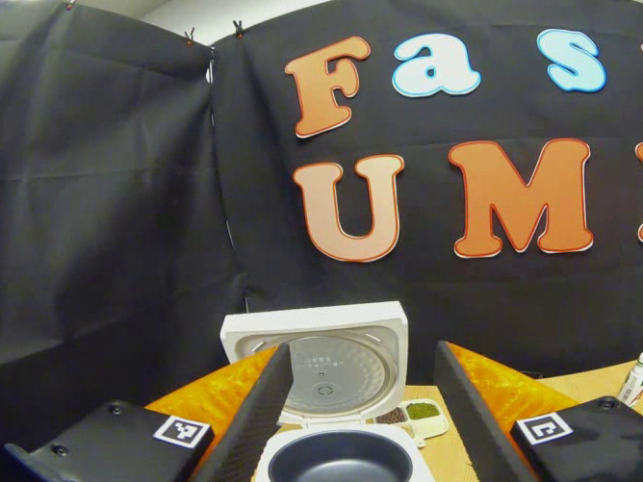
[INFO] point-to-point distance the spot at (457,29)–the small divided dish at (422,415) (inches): 44.4
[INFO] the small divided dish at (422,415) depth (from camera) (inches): 22.2
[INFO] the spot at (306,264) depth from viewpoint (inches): 37.6
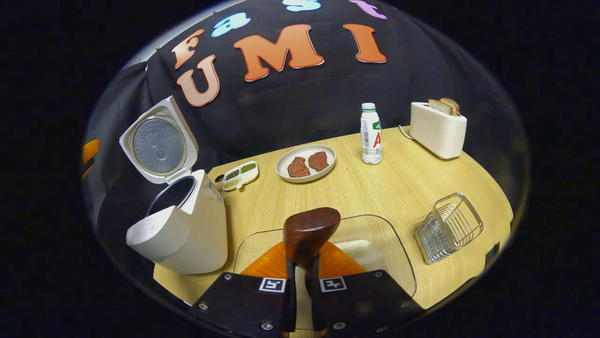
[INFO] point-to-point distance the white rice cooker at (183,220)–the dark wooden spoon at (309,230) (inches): 8.6
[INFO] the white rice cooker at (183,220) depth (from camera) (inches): 6.7
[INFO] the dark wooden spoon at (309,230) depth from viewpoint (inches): 2.9
